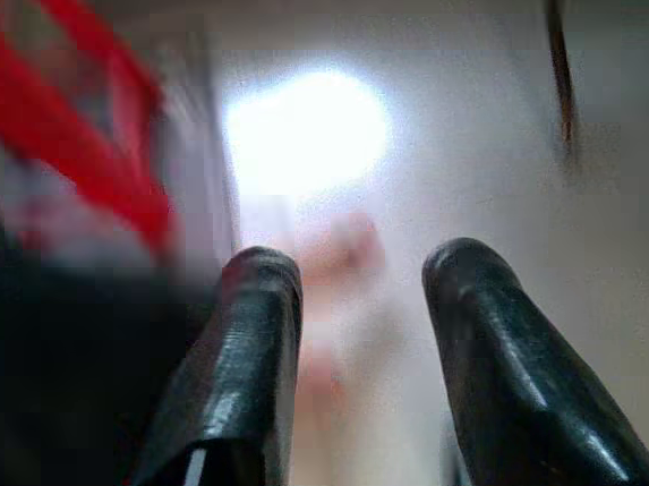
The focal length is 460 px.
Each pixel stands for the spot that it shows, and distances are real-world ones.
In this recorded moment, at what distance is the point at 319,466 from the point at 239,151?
1.805ft

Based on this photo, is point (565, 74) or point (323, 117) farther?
point (323, 117)

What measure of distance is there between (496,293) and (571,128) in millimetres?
800

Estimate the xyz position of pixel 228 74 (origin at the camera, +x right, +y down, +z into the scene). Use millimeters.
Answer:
(-193, -337, 919)

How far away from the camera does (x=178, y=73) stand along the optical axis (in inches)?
37.03

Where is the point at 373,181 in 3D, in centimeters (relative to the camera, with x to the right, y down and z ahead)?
(8.2, -10.4, 77.9)

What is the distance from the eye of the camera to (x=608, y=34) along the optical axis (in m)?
0.84

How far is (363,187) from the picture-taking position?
77.8 cm

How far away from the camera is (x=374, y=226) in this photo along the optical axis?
75.0 cm

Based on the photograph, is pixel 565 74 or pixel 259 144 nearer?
pixel 565 74

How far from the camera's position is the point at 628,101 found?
80.2 cm

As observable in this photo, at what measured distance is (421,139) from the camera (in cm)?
79.5

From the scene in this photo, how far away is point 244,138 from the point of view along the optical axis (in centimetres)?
86.0

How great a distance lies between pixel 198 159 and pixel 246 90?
167 mm

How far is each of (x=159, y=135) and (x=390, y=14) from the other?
511 mm

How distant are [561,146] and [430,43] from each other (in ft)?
1.00

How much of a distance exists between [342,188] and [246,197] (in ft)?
0.57

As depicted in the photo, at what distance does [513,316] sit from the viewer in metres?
0.07

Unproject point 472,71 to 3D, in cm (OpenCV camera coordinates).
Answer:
(26.8, -31.0, 82.5)

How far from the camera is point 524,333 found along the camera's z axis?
0.06 metres

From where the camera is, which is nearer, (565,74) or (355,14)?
(565,74)
